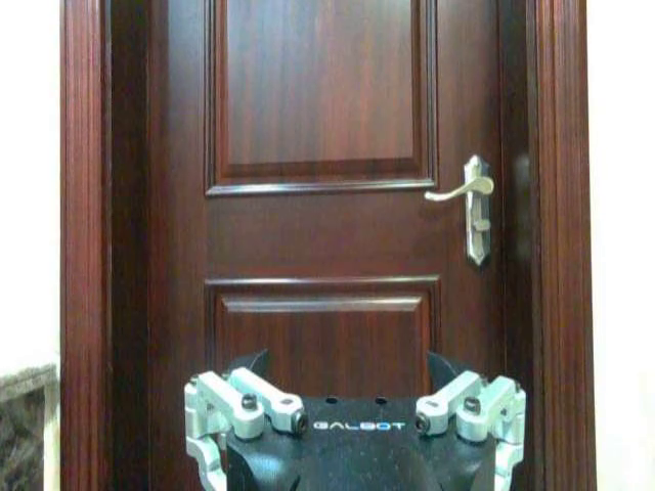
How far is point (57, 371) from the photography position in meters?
0.540

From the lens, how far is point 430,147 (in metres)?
0.634

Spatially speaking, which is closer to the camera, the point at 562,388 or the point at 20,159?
the point at 562,388

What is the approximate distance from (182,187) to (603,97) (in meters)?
0.741

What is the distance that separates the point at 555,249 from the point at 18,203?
0.891 metres

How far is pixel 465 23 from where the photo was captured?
0.637 meters

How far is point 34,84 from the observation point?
58.5 cm

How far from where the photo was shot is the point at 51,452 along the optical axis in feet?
1.817

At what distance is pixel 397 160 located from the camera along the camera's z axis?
637 mm

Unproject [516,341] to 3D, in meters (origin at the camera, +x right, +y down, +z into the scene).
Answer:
(0.314, 0.120, 0.570)

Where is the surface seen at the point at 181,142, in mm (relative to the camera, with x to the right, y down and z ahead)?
(-304, -158, 661)

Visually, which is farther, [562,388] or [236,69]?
[236,69]

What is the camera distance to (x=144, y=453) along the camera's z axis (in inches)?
24.83

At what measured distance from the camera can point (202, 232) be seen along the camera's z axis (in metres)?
0.653

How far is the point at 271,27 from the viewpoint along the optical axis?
0.664m

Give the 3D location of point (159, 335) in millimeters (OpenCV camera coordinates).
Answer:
(-344, 128, 650)

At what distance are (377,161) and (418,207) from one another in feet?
0.335

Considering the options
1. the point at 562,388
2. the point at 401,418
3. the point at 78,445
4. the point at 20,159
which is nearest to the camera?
the point at 401,418

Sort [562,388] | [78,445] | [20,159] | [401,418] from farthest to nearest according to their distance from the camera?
[20,159]
[78,445]
[562,388]
[401,418]

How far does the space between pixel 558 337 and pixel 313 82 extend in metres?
0.535

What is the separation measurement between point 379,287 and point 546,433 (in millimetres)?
310

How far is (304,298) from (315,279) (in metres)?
0.034

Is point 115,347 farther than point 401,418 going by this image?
Yes
